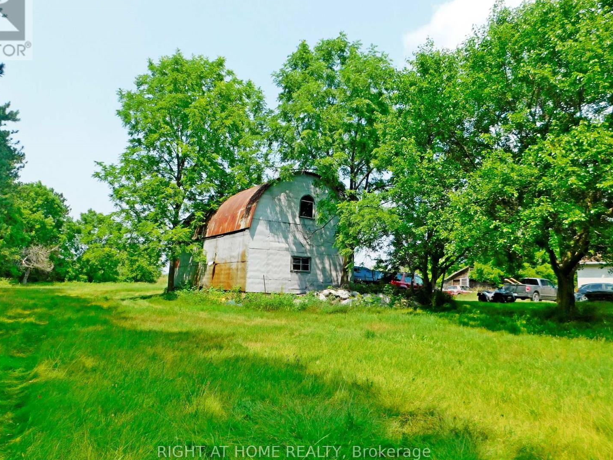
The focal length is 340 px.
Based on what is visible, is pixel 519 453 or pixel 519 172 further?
pixel 519 172

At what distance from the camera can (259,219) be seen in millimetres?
20550

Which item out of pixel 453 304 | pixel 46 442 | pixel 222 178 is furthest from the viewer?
pixel 222 178

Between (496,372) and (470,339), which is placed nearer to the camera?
(496,372)

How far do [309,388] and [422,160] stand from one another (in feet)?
50.6

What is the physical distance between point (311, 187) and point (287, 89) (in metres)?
9.13

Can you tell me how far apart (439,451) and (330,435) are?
1.05 meters

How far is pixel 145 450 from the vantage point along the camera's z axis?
10.2 ft

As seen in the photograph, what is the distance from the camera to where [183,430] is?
3563mm

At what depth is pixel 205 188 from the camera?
24164 mm

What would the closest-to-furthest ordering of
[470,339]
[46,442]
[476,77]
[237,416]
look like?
1. [46,442]
2. [237,416]
3. [470,339]
4. [476,77]

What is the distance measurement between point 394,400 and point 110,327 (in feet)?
26.9

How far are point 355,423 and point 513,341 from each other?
8.28 meters

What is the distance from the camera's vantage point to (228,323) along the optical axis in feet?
38.1

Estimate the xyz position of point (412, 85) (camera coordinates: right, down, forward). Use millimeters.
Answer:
(5574, -7684, 17758)

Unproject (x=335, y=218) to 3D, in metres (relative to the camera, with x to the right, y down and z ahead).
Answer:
(1.97, -0.88, 23.72)

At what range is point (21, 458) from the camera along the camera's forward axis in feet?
9.56

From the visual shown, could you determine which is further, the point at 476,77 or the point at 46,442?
the point at 476,77

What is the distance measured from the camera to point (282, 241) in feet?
69.8

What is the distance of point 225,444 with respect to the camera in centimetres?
333

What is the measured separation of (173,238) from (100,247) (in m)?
4.84

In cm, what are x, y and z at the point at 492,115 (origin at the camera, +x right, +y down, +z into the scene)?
(802, -496, 1469)

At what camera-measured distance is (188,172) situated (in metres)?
23.5
